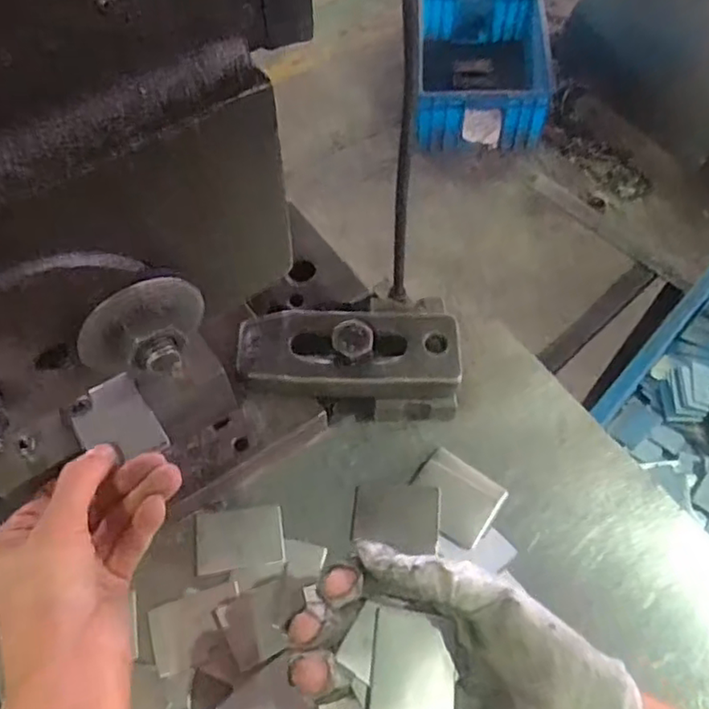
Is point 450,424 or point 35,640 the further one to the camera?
point 450,424

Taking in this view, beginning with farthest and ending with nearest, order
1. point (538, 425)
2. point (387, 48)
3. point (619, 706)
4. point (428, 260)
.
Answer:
point (387, 48)
point (428, 260)
point (538, 425)
point (619, 706)

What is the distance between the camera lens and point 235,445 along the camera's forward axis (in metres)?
0.369

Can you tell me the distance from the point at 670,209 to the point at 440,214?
580mm

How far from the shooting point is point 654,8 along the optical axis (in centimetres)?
148.0

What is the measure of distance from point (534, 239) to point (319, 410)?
3.978 feet

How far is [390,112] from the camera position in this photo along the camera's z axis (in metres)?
1.691

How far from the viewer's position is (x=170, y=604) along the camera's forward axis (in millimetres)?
343

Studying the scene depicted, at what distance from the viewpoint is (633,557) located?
35.9cm

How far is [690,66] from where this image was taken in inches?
56.47

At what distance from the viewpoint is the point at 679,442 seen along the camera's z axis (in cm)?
64.2

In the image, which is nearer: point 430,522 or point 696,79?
point 430,522

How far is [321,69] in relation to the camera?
171.6cm

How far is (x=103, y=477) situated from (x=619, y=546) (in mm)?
279

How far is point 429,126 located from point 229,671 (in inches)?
56.20

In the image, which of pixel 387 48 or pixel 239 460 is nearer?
pixel 239 460

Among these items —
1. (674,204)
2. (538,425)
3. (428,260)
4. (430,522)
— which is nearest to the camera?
(430,522)

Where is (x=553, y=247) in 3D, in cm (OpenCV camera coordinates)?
(46.0, -24.8, 147.9)

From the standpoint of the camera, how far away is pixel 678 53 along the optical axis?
1457 millimetres

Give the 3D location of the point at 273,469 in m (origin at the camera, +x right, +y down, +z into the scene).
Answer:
(-0.048, 0.069, 0.383)

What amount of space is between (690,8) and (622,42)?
22.8cm

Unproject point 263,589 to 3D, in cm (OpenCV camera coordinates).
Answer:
(-4.9, 12.6, 34.3)

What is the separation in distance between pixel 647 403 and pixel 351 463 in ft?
1.381
